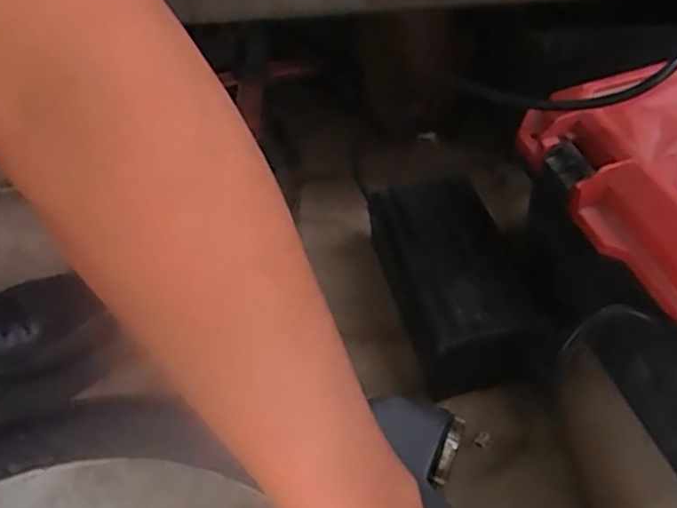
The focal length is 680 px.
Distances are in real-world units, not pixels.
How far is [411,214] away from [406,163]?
0.172 metres

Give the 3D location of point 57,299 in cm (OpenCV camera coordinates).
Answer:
(-21.9, 3.5, 53.5)

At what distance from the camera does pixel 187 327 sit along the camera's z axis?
23.8 cm

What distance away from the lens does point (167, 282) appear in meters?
0.231

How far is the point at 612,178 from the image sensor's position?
412 mm

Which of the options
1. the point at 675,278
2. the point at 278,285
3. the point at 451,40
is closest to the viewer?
the point at 278,285

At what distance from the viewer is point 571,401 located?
1.571ft

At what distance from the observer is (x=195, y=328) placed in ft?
0.780

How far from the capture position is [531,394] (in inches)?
18.98

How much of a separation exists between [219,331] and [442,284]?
10.68 inches

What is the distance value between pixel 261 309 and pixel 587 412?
1.051 ft

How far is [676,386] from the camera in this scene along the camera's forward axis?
0.412 meters

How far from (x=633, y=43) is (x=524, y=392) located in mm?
305

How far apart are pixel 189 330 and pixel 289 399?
0.045 meters

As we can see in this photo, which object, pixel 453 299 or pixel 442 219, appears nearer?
pixel 453 299

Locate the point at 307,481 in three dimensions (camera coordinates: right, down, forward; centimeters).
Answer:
(-1.2, 8.7, 26.2)

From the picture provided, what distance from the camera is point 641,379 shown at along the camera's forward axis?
0.443 m

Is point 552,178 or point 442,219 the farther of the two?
point 442,219

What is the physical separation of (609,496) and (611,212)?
0.189 m

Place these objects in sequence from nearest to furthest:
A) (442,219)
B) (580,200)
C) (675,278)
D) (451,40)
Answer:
(675,278) < (580,200) < (442,219) < (451,40)

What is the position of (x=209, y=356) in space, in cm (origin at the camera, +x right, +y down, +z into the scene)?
(-4.6, 3.6, 24.3)

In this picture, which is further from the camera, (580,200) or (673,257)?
(580,200)

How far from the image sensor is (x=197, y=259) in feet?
0.745
